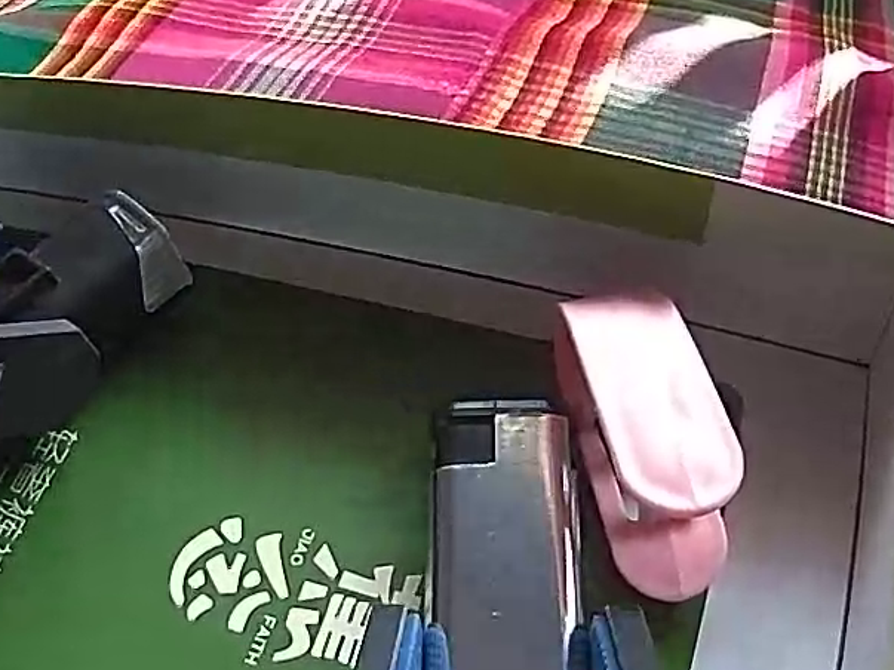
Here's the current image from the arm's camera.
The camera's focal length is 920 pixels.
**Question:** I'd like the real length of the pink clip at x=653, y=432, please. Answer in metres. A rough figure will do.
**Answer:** close to 0.05 m

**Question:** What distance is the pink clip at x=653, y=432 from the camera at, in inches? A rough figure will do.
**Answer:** Depth: 5 in.

